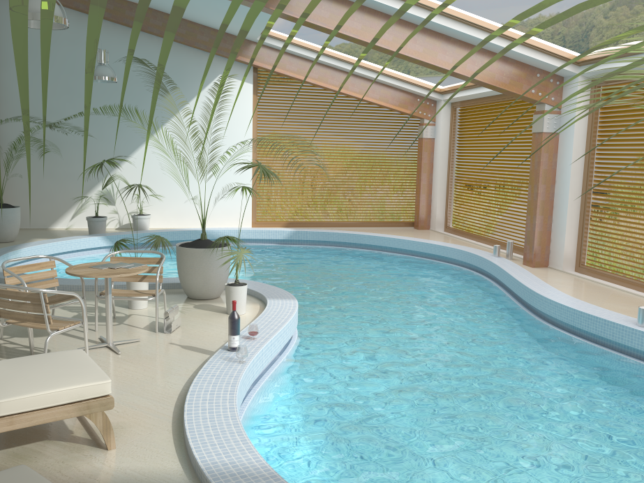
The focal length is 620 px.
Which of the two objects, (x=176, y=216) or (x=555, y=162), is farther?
(x=176, y=216)

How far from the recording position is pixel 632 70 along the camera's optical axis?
2.02 m

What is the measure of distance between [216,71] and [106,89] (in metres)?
2.38

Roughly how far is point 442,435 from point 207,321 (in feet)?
9.55

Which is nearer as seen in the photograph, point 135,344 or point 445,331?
point 135,344

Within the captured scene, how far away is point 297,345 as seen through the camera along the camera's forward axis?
6.61 metres

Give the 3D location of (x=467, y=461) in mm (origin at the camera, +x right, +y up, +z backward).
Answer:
(987, -1486, -4178)

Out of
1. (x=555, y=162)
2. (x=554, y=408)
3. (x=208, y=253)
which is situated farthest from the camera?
(x=555, y=162)

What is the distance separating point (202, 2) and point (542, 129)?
6389mm

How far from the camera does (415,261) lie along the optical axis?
39.5 feet

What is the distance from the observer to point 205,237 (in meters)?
7.47

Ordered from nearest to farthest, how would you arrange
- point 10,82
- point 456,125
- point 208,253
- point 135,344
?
point 135,344
point 208,253
point 10,82
point 456,125

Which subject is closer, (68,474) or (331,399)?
(68,474)

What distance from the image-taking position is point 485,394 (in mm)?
5358

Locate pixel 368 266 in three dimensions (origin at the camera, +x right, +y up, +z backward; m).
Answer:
(0.86, -0.47, -11.32)

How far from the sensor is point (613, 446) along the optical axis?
14.6ft

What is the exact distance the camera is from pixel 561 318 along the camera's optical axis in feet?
24.2

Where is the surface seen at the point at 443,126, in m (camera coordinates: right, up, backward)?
(2.82, 2.67, -14.41)

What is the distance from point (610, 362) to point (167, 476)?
15.7 feet

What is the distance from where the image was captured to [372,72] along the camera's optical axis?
45.4 feet

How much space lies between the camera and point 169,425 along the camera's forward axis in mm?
4018

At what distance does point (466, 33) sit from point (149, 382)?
6.79 m

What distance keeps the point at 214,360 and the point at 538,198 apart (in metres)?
6.84
